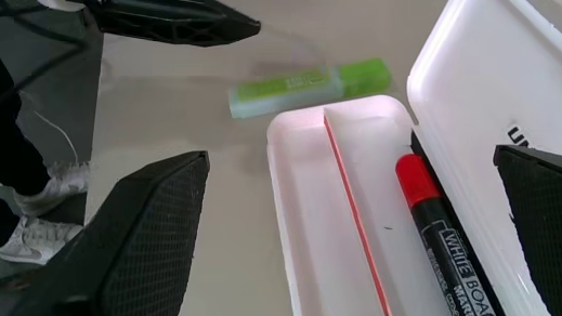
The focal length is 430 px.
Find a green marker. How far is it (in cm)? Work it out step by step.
Location: (319, 84)
Endpoints: (230, 102), (388, 71)
Apparent size = √((388 − 230)² + (102 − 71)²) = 161 px
Physical size ≈ 11.1 cm
Distance from the camera = focal length × physical size / apparent size = 430 × 11.1 / 161 = 29.6 cm
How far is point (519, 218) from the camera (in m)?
0.09
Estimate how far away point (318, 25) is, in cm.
35.7
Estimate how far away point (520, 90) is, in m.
0.18
